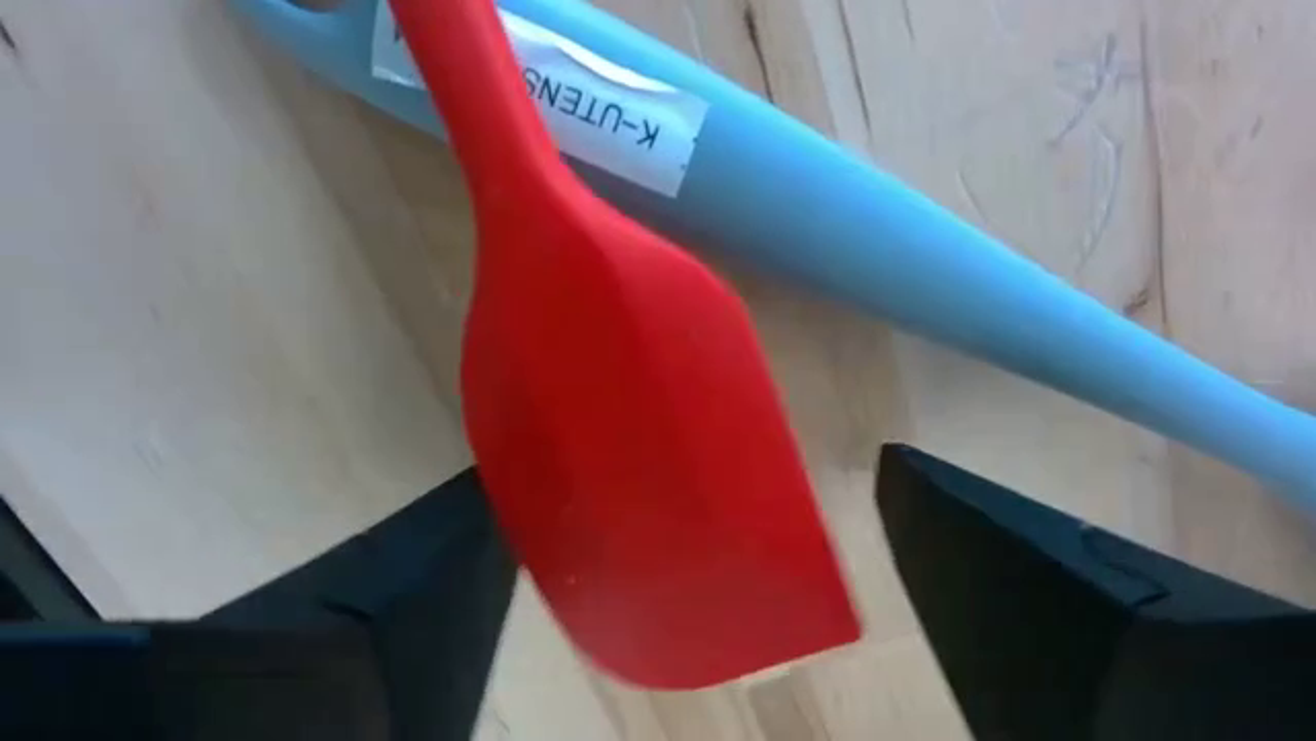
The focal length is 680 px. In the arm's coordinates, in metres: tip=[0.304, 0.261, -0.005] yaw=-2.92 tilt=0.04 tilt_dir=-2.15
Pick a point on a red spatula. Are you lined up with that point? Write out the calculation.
Red spatula: pixel (642, 472)
Going straight down, the gripper lands at: (721, 482)
Error right in the image ≈ -0.013 m
Error up in the image ≈ 0.019 m
Image right, in the arm's axes = (cos(yaw), sin(yaw)) = (cos(-2.92), sin(-2.92)) = (-0.976, -0.220)
Image up, in the arm's axes = (-sin(yaw), cos(yaw)) = (0.220, -0.976)
Move = error right × image right + error up × image up = -0.013 × (-0.976, -0.220) + 0.019 × (0.220, -0.976) = (0.017, -0.016) m
New position = tip + move = (0.304, 0.261) + (0.017, -0.016) = (0.321, 0.245) m
Distance to move = √(0.017² + (-0.016)²) = 0.023 m
Lined up (within 0.02 m)? 0.023 ≥ 0.02, so no
